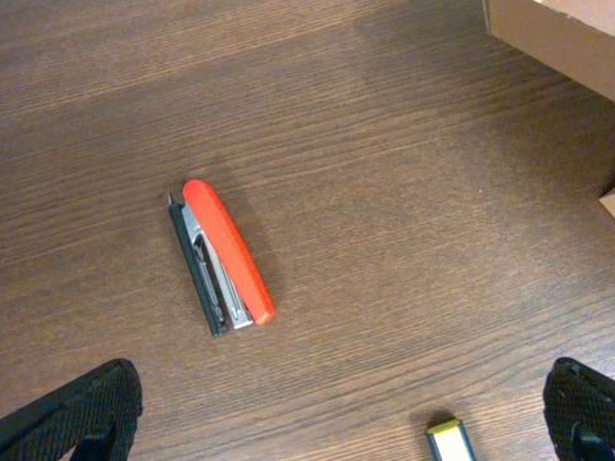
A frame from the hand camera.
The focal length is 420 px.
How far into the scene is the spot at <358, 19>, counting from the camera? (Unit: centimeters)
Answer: roughly 30.1 centimeters
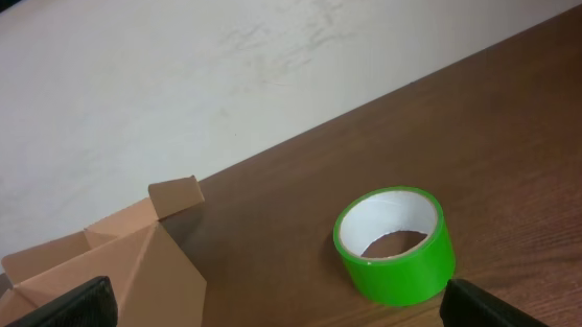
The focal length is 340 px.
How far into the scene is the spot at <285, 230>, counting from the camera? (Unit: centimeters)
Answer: roughly 41.1 centimeters
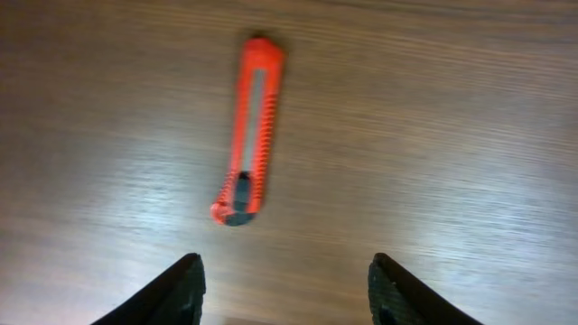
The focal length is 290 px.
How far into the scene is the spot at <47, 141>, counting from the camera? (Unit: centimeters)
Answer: roughly 23.8 centimeters
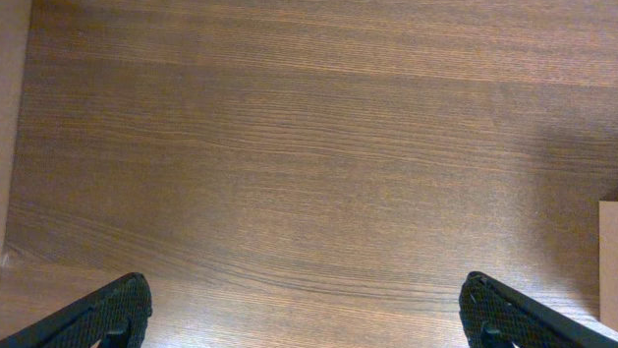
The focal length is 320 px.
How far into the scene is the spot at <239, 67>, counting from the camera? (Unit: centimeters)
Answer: roughly 40.5 centimeters
